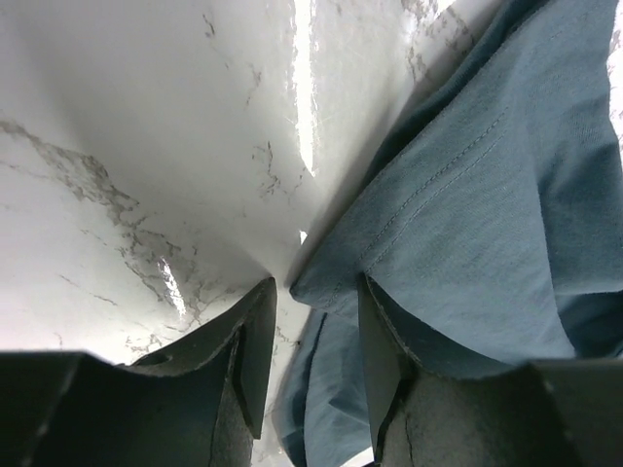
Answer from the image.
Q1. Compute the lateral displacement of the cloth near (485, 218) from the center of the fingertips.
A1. 6.2 cm to the right

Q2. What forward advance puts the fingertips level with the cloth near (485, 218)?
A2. roughly 1.0 cm

